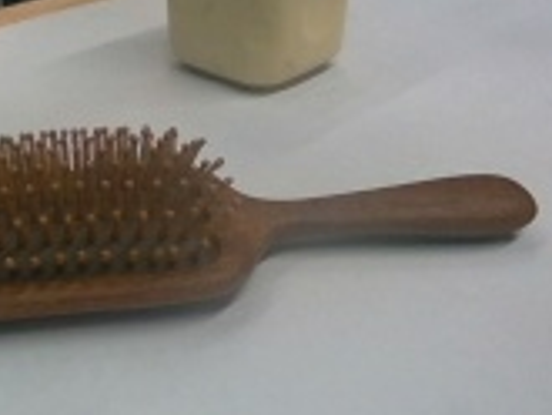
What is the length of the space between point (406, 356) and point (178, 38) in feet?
0.794

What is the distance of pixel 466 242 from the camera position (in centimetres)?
29.0

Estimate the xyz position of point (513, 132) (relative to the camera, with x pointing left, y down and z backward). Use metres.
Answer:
(-0.113, -0.037, -0.374)

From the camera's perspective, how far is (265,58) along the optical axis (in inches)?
15.11

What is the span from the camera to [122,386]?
211 mm

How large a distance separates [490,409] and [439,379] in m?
0.016

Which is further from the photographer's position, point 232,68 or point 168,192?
point 232,68

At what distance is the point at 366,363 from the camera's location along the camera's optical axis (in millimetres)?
230

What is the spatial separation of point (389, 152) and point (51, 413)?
20.5 centimetres

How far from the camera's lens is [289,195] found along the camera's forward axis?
1.016ft

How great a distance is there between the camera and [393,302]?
25.6 centimetres

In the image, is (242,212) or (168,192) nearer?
(168,192)

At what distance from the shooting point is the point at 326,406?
0.700 feet

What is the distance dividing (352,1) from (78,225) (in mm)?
382

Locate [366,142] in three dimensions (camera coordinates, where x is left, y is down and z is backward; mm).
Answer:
(-41, -31, -356)

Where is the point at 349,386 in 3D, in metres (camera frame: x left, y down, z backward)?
(-0.021, 0.052, -0.221)

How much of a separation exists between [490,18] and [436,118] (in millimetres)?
177

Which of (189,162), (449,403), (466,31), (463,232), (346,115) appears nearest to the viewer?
(449,403)

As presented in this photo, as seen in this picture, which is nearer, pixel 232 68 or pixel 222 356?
pixel 222 356

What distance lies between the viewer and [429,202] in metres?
0.282

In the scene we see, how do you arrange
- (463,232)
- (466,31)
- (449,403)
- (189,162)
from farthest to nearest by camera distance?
(466,31) → (463,232) → (189,162) → (449,403)

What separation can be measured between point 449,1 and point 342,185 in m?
0.295

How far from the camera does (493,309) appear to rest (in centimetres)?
25.7
